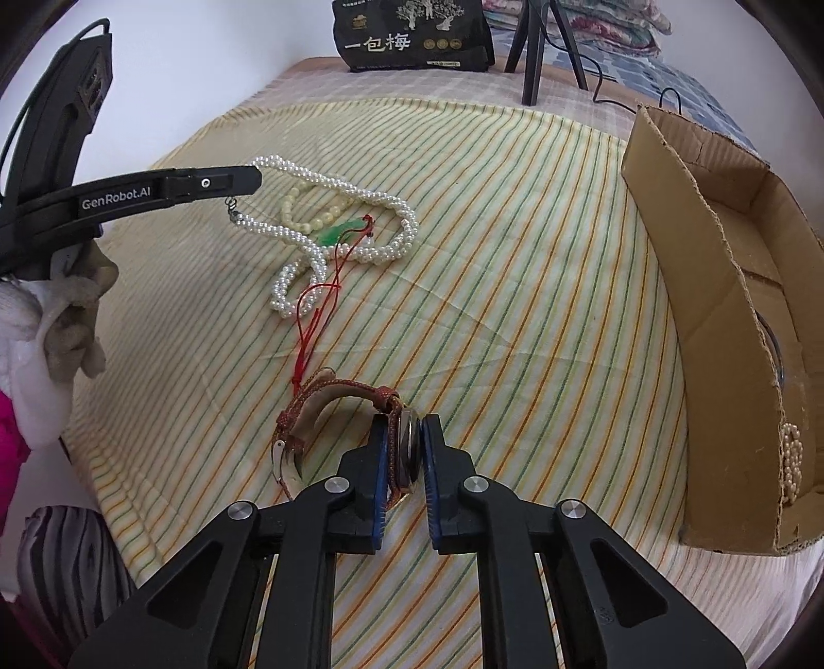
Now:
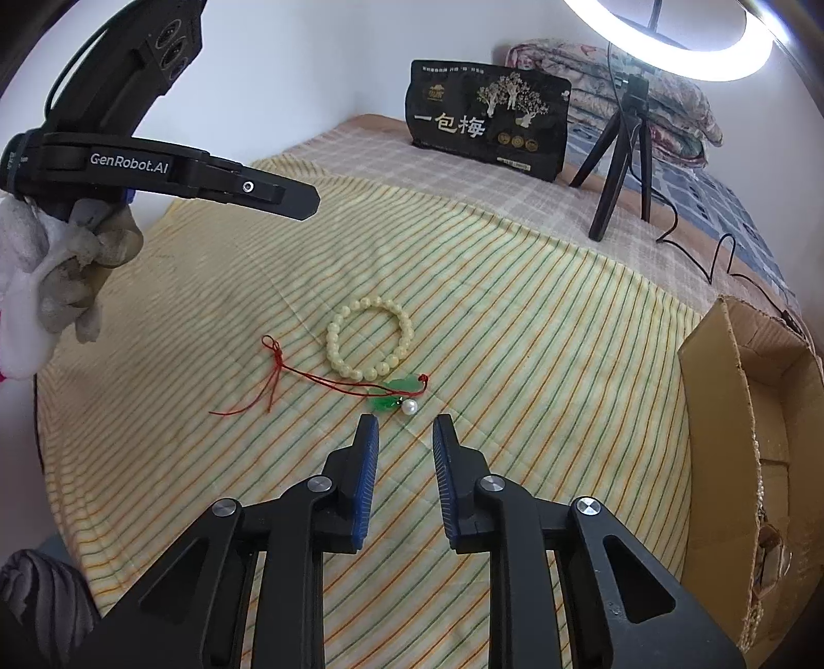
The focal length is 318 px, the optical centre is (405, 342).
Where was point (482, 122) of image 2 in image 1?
[406, 36]
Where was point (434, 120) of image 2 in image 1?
[363, 45]
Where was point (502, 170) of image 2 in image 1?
[433, 71]
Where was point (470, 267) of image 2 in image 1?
[400, 137]
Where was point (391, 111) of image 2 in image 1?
[326, 51]
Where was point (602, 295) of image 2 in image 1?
[530, 137]
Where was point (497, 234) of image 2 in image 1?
[426, 113]
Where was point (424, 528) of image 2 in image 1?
[371, 328]
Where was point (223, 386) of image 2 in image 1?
[200, 278]
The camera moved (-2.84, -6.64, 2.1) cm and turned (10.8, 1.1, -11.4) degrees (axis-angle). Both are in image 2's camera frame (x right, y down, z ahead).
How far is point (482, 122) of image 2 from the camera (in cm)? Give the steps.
Same point in image 1: (406, 36)
Lens distortion: too large to triangulate
Estimated depth ≈ 34.0 cm
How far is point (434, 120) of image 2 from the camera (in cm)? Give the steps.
Same point in image 1: (363, 45)
Lens distortion: too large to triangulate
Estimated depth ≈ 37.1 cm
